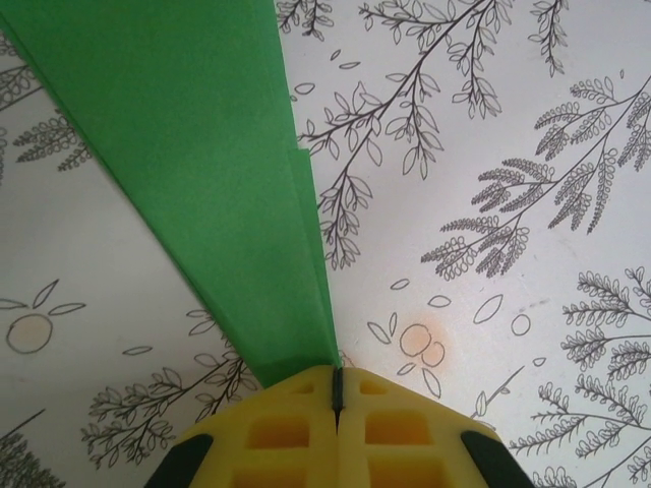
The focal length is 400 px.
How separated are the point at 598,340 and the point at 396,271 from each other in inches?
2.66

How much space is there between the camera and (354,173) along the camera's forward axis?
0.102m

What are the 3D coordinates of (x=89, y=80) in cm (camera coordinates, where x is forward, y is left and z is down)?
(8.6, 5.3, -3.6)

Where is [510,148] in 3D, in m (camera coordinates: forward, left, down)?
(0.114, -0.052, -0.028)

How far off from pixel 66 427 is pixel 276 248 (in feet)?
0.191

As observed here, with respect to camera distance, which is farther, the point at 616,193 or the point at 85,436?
the point at 616,193

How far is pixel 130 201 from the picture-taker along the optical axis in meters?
0.089

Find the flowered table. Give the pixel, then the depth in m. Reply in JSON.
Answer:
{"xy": [488, 153], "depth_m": 0.112}

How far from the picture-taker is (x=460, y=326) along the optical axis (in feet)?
0.347

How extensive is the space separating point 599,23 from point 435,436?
0.137 meters

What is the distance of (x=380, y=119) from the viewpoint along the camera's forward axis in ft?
0.343

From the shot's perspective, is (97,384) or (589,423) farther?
(589,423)

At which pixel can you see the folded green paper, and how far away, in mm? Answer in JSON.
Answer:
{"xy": [203, 132], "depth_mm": 90}

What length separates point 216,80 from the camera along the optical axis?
0.091 metres

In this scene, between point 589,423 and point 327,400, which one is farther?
point 589,423

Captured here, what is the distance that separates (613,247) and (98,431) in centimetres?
14.7

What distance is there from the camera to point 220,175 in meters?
0.091

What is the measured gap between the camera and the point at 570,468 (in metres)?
0.111

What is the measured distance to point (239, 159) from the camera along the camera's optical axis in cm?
9.2
